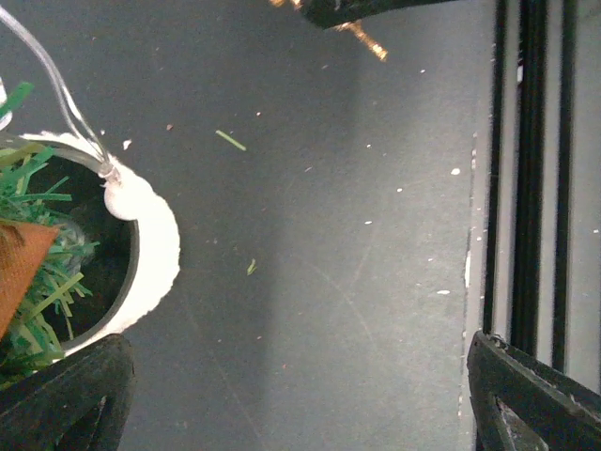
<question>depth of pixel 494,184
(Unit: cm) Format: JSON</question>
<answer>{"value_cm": 24}</answer>
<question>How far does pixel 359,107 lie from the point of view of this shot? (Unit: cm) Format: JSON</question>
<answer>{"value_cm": 24}</answer>
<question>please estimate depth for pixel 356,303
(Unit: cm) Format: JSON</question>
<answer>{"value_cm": 23}</answer>
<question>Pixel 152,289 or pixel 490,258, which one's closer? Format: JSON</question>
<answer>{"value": "pixel 152,289"}</answer>
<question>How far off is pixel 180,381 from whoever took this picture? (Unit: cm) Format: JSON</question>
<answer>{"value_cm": 22}</answer>
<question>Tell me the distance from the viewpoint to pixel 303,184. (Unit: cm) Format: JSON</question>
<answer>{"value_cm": 23}</answer>
